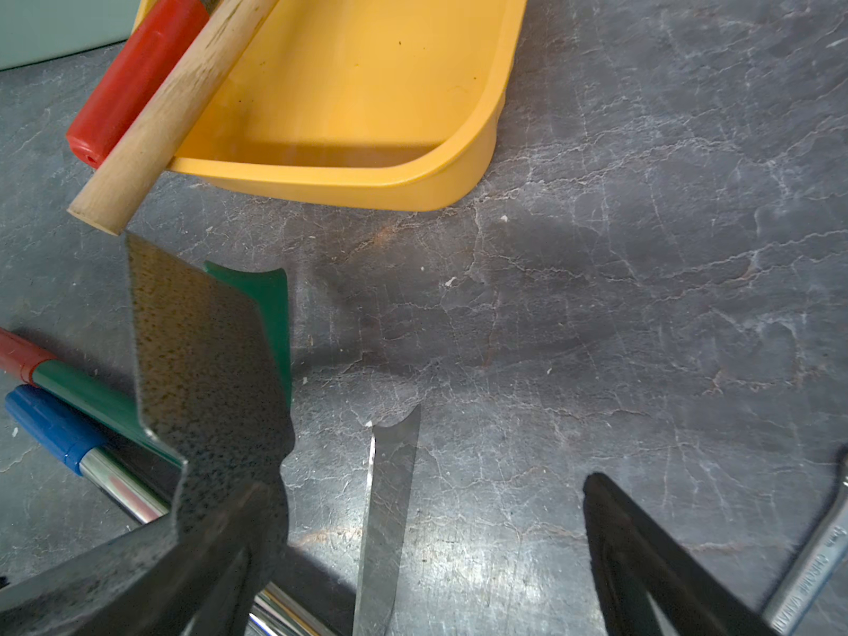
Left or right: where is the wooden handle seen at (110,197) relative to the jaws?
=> left
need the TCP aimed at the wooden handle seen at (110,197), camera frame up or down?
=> up
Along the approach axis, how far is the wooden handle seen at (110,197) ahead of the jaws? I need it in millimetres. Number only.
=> 121
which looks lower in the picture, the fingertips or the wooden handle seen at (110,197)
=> the fingertips
